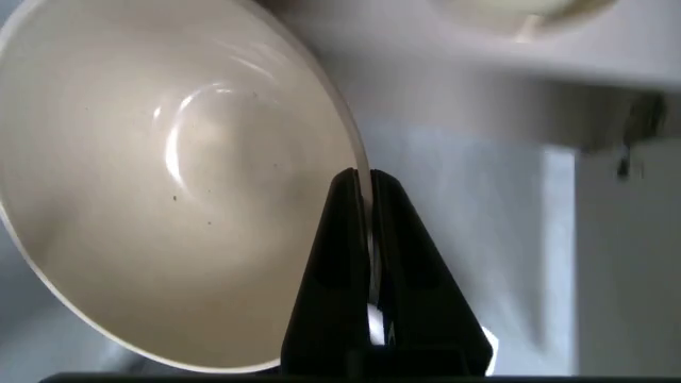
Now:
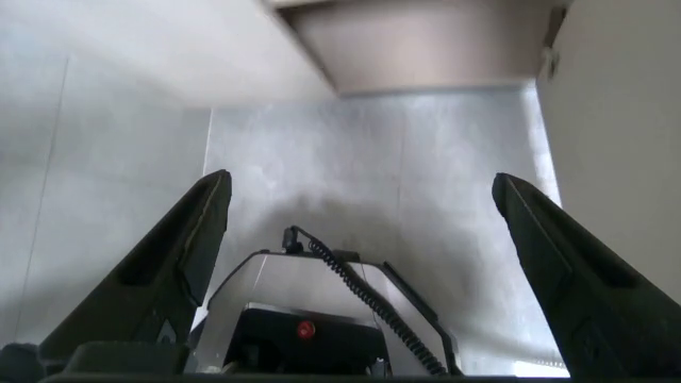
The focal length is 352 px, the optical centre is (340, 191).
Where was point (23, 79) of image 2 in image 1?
out of view
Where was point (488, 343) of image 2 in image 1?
out of view
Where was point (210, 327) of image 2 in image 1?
out of view
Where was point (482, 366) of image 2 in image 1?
out of view
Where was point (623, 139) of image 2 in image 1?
out of view
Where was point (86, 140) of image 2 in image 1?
out of view
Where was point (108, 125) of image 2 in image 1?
out of view
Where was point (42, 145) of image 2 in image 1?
out of view
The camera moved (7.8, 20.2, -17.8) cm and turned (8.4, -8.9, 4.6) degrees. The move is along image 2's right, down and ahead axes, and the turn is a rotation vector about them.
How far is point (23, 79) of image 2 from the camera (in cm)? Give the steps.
Same point in image 1: out of view, so can't triangulate
Estimated depth: about 56.9 cm
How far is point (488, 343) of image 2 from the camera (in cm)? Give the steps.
Same point in image 1: out of view, so can't triangulate
Estimated depth: about 71.9 cm
